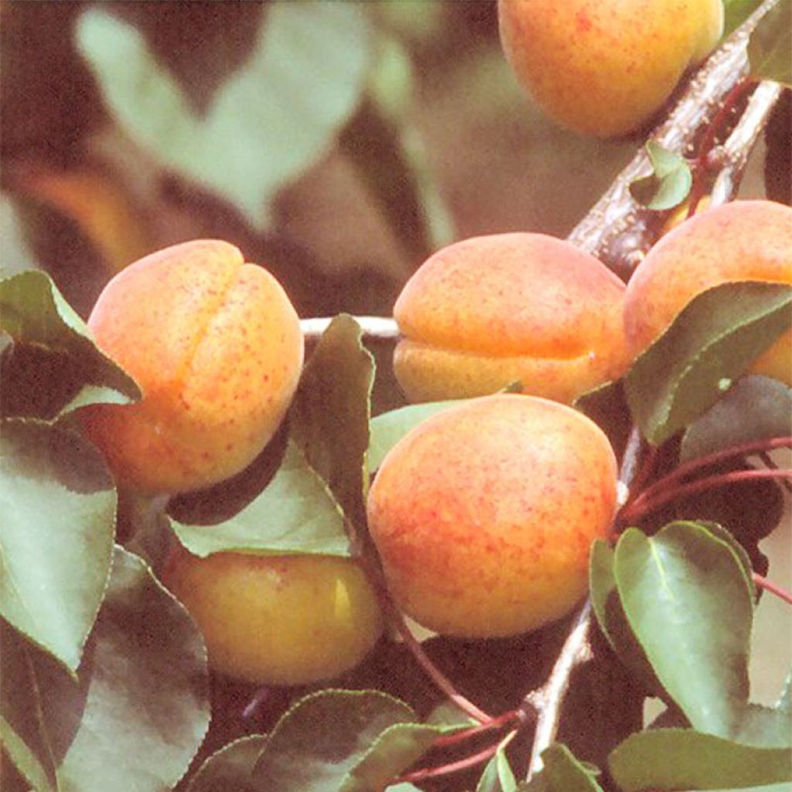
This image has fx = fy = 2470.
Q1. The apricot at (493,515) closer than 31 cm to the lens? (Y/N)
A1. N

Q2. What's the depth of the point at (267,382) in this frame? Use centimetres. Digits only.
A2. 48.1

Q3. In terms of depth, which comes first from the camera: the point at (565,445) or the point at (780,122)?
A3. point at (565,445)

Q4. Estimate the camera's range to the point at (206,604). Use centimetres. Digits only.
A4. 47.9

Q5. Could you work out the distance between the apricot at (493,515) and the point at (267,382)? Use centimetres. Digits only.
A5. 5.6

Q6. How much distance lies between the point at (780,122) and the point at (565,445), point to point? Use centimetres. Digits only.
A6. 15.7

